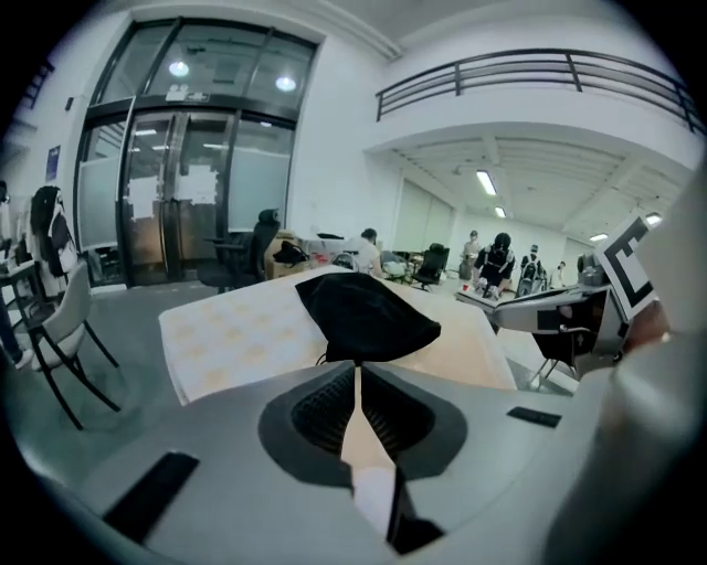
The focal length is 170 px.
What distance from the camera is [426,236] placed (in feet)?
15.838

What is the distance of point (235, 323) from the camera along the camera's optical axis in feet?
0.981

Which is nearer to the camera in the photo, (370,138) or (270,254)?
(270,254)

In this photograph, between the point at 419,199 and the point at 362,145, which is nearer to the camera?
the point at 362,145

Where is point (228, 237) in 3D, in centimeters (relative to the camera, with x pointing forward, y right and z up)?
(205.6, -188.9, 62.0)

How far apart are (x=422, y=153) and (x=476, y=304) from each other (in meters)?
3.018

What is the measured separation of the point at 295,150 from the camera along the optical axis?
2066mm

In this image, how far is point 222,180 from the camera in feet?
5.685

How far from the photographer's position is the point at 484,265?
175.4cm

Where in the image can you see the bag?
(365, 316)

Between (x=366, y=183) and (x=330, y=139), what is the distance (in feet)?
3.312

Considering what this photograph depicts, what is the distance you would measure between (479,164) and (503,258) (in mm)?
2253

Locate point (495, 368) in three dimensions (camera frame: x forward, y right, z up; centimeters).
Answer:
(26.9, 29.1, -18.6)

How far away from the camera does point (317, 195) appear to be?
2450 millimetres

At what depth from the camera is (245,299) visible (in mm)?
392

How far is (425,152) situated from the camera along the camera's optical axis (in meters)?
2.668

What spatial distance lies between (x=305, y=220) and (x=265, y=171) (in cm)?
98.6

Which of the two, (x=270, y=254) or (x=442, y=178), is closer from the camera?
(x=270, y=254)
